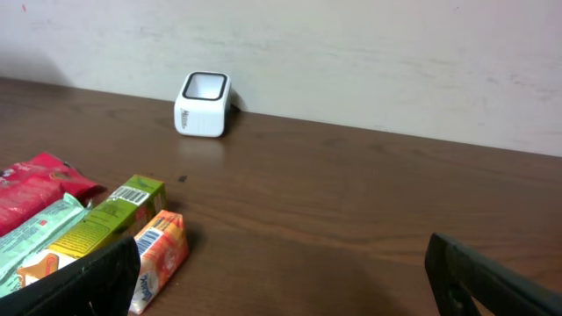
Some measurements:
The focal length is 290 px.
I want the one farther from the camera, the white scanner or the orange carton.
The white scanner, I'd say.

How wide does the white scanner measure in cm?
I'd put it at 9.1 cm.

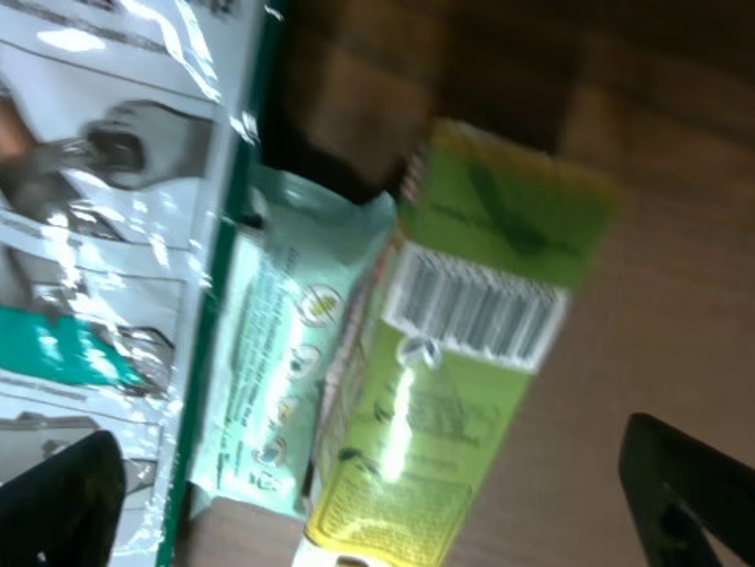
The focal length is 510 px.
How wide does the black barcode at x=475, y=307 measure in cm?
I'd put it at 1.9 cm.

